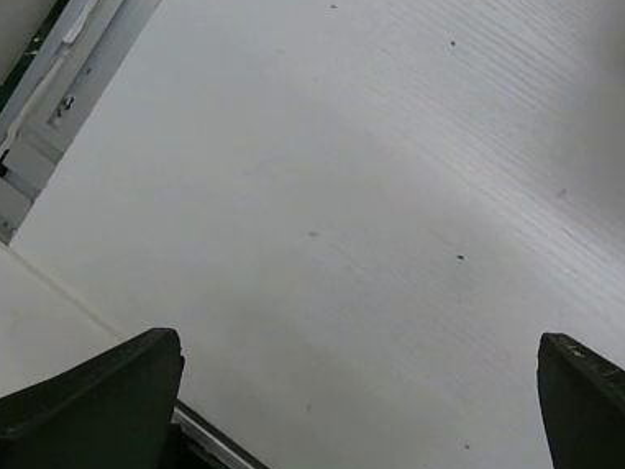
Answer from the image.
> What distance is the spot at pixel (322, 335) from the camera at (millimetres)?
385 millimetres
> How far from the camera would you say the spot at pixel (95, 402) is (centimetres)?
11.0 centimetres
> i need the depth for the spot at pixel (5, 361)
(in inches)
16.8 inches
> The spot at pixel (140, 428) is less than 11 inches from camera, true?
yes
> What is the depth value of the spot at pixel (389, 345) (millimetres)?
376 millimetres
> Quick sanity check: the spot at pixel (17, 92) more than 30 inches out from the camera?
no
